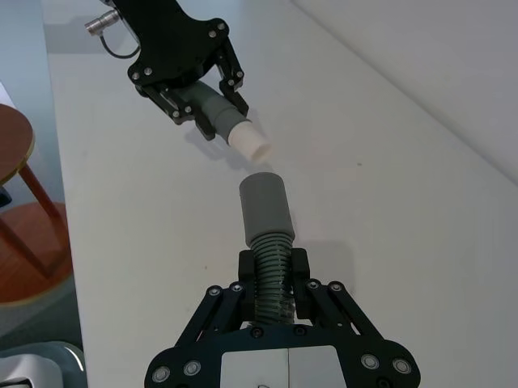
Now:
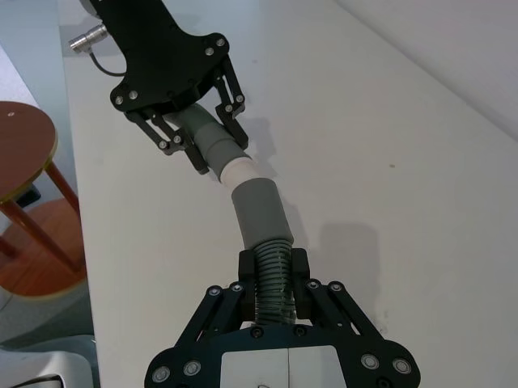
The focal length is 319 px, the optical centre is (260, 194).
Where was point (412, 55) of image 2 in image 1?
[376, 67]
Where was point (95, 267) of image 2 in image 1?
[79, 250]
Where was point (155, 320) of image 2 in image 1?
[137, 296]
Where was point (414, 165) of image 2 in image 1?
[377, 162]
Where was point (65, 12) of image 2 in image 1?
[49, 14]
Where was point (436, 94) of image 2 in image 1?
[397, 101]
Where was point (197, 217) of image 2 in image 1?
[177, 205]
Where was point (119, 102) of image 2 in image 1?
moved
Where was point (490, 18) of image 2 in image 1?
[440, 37]
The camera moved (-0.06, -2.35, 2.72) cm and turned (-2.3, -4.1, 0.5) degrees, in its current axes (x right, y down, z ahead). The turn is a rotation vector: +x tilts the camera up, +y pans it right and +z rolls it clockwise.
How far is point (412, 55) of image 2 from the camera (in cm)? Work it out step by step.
Match in image 1: (376, 67)
Lens distortion: small
Corrected for the turn = (376, 67) rotated by (2.3, 4.1, -0.5) degrees = (404, 47)
Parallax in x = 404 - 412 = -8 px, too small to triangulate
Estimated depth ≈ 47.8 cm
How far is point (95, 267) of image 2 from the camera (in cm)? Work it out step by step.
Match in image 1: (79, 250)
Lens distortion: small
Corrected for the turn = (79, 250) rotated by (2.3, 4.1, -0.5) degrees = (109, 236)
Parallax in y = 236 - 267 = -31 px
Pixels from centre = 236 - 194 = 42 px
Depth = (focal length * move down - pixels from centre * move ahead) / parallax = (319 * (-2.35) - 42 * 2.72) / (-31) = (-749.65 - 114.24) / (-31) = -863.89 / (-31) = 27.9 cm
